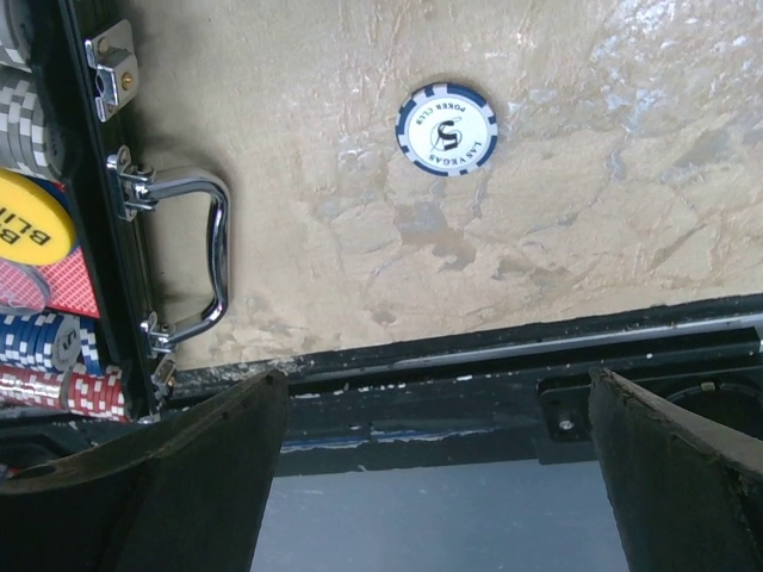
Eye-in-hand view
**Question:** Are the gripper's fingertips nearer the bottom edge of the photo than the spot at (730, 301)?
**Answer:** Yes.

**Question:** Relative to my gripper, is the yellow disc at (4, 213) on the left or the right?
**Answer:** Left.

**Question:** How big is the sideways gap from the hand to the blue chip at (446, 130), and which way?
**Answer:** Right 3 millimetres.

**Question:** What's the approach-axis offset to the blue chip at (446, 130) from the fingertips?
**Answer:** 106 millimetres.

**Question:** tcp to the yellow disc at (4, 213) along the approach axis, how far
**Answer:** 81 millimetres.

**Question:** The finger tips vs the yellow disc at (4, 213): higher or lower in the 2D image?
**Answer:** Lower.

